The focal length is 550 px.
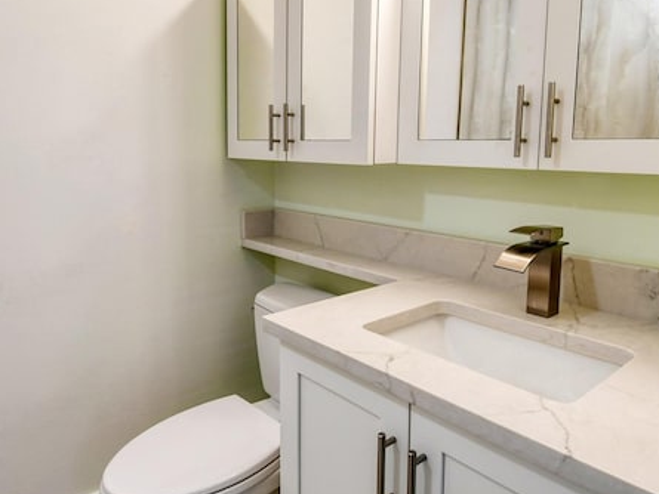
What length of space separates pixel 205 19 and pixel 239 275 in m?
0.86

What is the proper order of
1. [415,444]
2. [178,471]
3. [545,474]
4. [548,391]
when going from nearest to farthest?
[545,474]
[415,444]
[548,391]
[178,471]

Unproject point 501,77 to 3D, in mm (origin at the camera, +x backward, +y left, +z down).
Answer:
(-1186, -370, -366)

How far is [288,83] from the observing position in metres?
1.57

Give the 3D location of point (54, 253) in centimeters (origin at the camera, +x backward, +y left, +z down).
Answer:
(-155, 77, 2)

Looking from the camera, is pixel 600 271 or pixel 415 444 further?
pixel 600 271

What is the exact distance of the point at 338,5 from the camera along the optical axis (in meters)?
1.40

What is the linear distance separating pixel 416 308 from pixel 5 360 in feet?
3.68

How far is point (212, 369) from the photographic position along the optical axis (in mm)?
1935

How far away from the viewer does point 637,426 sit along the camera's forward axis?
0.75 meters

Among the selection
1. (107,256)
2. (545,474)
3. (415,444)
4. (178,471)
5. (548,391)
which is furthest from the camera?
(107,256)

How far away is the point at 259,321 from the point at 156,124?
0.70m

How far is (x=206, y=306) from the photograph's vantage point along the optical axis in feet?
6.21

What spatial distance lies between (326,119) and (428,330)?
620 millimetres

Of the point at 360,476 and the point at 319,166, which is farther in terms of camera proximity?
the point at 319,166

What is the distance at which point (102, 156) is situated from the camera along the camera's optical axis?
159 centimetres

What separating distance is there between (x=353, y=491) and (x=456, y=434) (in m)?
0.30

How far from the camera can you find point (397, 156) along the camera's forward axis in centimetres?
138

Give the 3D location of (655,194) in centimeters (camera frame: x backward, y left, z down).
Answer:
(-113, -66, -11)

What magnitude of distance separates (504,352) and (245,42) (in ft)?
3.93

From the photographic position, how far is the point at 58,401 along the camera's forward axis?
63.6 inches

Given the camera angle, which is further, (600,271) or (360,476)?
(600,271)

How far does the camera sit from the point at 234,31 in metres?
1.74
